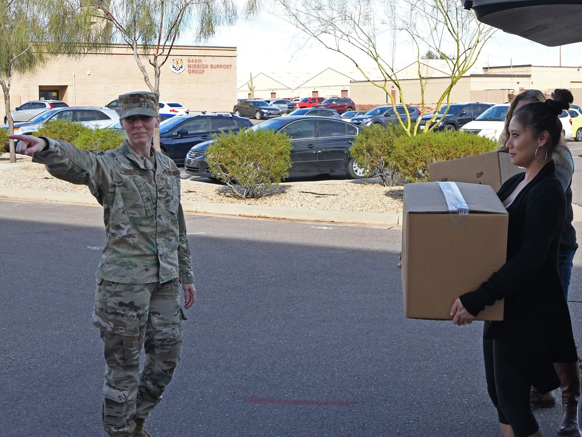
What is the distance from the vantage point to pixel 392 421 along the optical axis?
371cm

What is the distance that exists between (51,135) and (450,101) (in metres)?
49.6

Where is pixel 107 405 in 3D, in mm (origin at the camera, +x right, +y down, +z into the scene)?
(-885, 904, 3081)

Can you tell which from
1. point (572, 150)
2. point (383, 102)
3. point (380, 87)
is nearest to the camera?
point (380, 87)

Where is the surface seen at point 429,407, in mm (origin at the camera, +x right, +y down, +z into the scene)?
(837, 1142, 3871)

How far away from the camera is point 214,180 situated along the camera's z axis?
1525cm

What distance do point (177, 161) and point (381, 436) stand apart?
50.0 ft

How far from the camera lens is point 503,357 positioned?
2752 millimetres

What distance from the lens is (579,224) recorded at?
9898 millimetres

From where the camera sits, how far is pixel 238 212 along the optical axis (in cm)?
1140

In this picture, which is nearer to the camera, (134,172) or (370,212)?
(134,172)

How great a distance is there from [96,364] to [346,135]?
11685 millimetres

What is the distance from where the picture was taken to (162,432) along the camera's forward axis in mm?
3602

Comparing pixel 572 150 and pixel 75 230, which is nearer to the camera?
pixel 75 230

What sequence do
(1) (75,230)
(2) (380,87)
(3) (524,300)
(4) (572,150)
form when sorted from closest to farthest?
(3) (524,300), (1) (75,230), (2) (380,87), (4) (572,150)

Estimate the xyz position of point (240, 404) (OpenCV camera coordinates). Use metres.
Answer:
(-0.31, 1.14, 3.92)

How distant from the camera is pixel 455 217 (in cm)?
256

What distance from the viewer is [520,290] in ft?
8.91

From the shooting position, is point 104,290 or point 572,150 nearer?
point 104,290

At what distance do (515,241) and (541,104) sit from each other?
24.3 inches

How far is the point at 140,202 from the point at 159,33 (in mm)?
12438

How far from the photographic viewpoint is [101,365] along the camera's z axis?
452 cm

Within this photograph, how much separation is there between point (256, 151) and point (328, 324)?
6.69m
